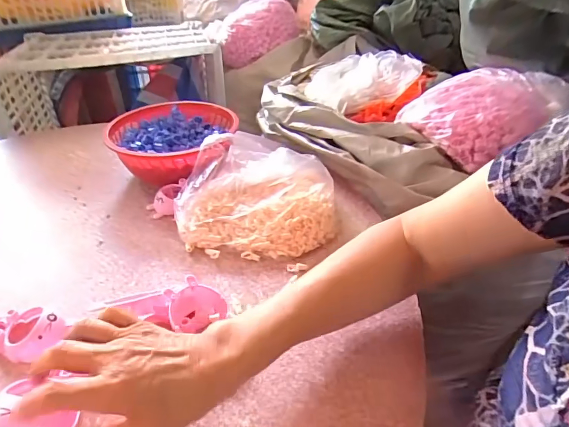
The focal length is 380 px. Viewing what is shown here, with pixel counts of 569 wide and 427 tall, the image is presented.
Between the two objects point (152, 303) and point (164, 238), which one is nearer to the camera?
point (152, 303)

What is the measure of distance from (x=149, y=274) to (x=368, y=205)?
341 mm

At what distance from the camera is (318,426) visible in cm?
33.0

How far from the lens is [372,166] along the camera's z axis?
2.024 ft

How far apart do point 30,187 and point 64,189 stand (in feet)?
0.209

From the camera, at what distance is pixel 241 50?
47.09 inches

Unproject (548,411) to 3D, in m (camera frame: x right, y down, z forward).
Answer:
(0.153, 0.115, 0.239)

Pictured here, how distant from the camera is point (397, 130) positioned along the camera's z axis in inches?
25.50

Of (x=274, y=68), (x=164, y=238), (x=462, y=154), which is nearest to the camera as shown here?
(x=164, y=238)

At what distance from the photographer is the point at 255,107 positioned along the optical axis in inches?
48.25

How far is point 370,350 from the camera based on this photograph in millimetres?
396

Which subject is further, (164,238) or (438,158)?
(438,158)

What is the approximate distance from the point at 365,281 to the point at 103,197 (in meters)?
0.461

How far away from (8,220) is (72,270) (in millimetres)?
180

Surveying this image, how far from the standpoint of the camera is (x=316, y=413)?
0.339 meters

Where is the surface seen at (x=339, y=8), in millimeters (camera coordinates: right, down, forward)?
(174, -657, 1214)

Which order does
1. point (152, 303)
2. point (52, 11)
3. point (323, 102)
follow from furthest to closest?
1. point (52, 11)
2. point (323, 102)
3. point (152, 303)

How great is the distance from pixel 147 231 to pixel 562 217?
1.559ft

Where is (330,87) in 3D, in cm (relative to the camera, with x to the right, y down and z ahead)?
(10.4, -28.8, 87.3)

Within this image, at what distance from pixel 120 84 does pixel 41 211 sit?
105.3 cm

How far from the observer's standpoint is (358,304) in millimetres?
368

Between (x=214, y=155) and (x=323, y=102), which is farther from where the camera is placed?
(x=323, y=102)

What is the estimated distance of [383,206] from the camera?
606mm
